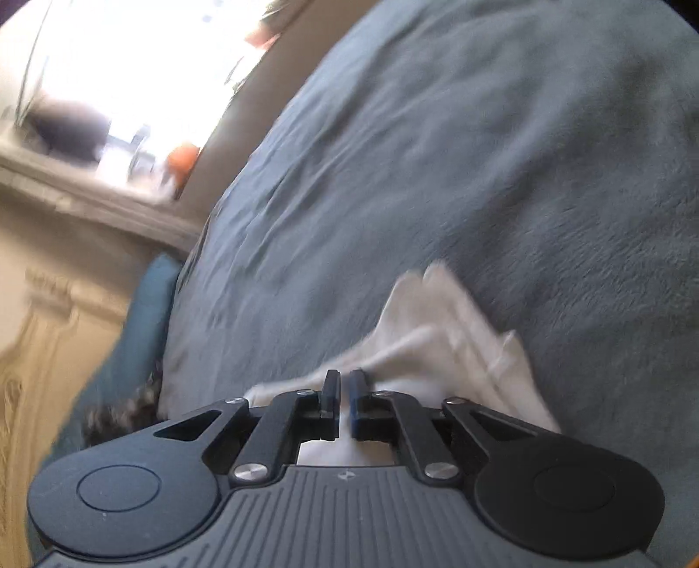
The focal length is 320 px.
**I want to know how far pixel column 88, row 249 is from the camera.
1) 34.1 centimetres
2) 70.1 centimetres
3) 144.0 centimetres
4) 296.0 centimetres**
3)

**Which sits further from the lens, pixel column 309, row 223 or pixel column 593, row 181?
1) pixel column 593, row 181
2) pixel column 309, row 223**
2)

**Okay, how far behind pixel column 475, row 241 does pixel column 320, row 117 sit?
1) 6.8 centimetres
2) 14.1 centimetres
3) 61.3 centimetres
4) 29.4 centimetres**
4)

